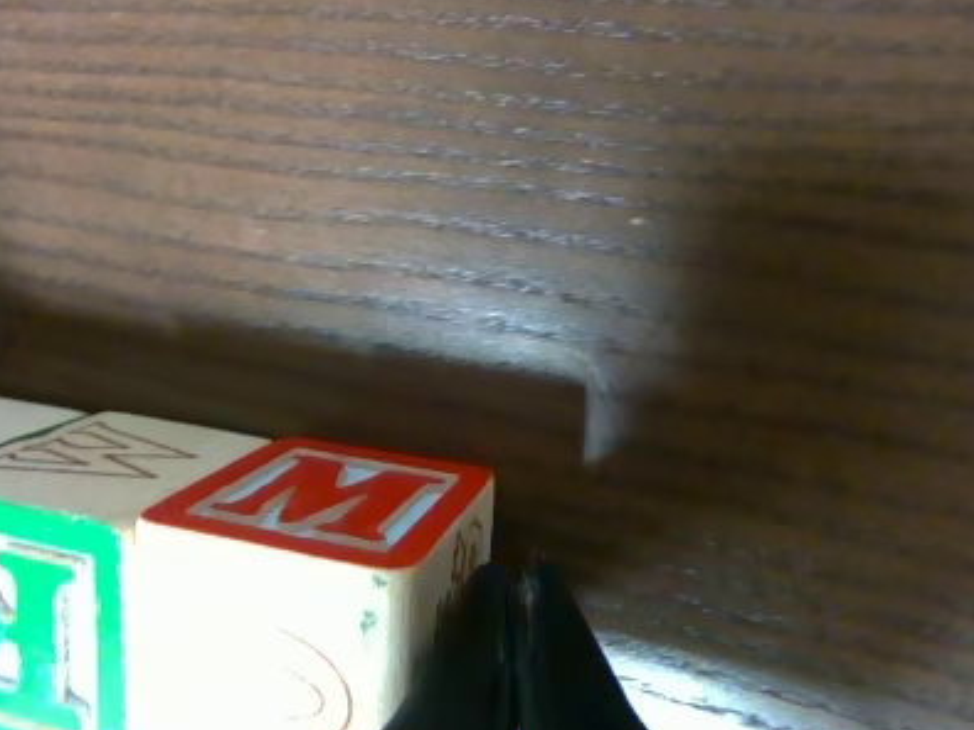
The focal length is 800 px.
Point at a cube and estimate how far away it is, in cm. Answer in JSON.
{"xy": [304, 558], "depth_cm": 7.6}
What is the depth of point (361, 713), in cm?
7.8
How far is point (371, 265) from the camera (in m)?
0.10
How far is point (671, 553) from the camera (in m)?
0.09
